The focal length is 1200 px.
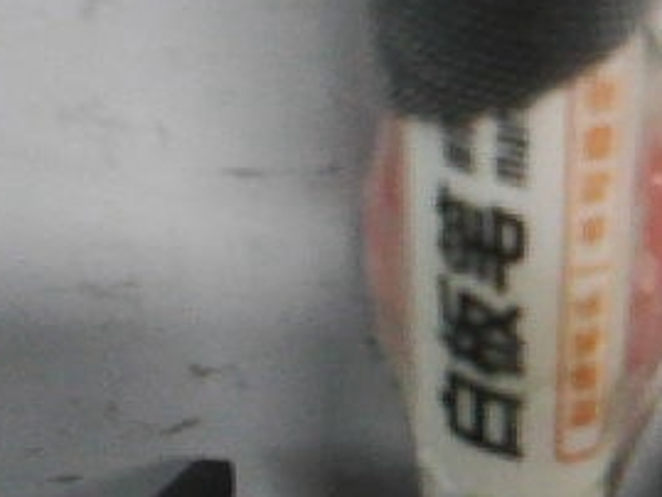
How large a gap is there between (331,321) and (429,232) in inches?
1.41

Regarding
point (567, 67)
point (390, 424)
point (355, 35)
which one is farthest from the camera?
point (390, 424)

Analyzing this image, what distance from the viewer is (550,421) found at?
9.2 cm

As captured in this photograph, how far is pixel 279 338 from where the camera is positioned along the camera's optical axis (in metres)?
0.12

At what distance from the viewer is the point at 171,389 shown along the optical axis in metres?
0.13

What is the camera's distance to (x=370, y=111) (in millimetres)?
111

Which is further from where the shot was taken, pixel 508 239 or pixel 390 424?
pixel 390 424

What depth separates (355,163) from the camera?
11.3 centimetres

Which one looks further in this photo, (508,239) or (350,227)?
(350,227)

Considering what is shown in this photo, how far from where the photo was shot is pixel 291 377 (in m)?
0.13

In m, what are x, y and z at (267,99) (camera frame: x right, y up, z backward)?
(-0.006, 0.014, -0.112)

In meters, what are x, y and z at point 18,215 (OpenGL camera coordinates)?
(-0.030, 0.003, -0.123)

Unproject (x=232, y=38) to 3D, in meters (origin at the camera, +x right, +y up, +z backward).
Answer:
(-0.009, 0.019, -0.110)

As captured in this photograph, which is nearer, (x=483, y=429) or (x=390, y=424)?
(x=483, y=429)

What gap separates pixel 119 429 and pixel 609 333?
0.204 feet

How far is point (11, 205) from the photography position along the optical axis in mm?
122

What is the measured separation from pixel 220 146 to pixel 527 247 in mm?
39

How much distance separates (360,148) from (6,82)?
0.03m

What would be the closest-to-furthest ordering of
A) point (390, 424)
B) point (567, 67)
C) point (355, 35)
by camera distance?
point (567, 67), point (355, 35), point (390, 424)

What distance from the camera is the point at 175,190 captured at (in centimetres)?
11.8

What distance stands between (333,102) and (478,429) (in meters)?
0.04

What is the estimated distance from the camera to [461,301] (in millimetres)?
89
